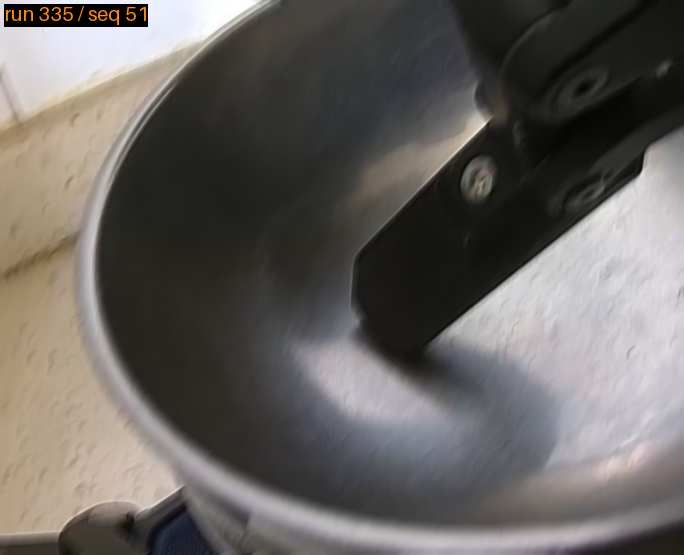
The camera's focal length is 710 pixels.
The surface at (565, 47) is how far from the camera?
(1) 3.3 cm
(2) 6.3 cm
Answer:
(2)
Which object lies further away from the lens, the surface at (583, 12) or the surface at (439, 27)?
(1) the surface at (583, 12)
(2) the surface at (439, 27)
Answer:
(2)
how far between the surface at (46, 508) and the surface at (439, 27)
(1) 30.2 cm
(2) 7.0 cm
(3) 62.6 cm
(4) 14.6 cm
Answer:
(4)
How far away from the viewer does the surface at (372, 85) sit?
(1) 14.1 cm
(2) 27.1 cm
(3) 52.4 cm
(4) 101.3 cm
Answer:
(1)
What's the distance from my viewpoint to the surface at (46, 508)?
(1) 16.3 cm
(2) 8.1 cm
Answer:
(1)
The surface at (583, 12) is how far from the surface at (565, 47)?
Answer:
0.4 cm
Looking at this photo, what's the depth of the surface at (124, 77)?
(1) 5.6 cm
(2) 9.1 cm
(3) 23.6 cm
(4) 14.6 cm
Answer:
(3)
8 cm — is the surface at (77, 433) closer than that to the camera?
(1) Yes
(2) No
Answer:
(2)
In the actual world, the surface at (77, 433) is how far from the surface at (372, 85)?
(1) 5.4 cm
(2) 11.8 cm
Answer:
(2)
